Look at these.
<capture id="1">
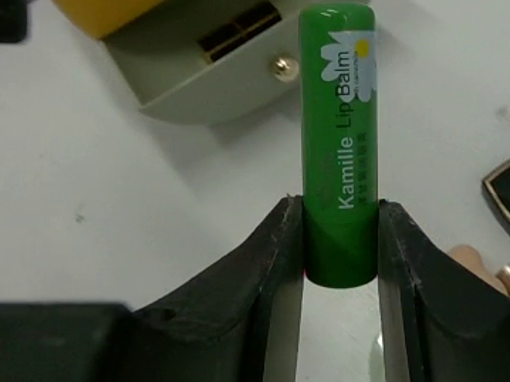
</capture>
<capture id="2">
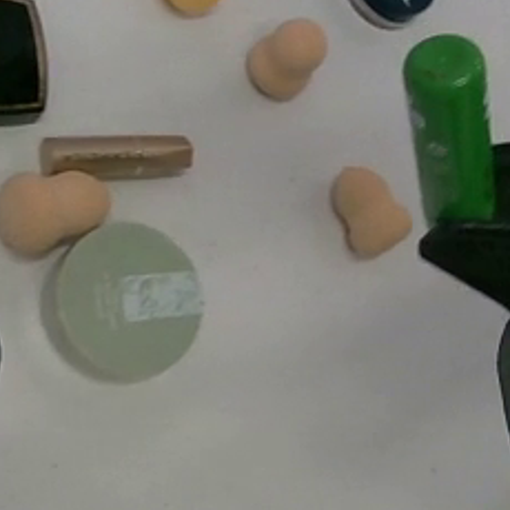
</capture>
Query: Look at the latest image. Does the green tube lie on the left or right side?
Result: Right.
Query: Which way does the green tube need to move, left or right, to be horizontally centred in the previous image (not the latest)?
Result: Left.
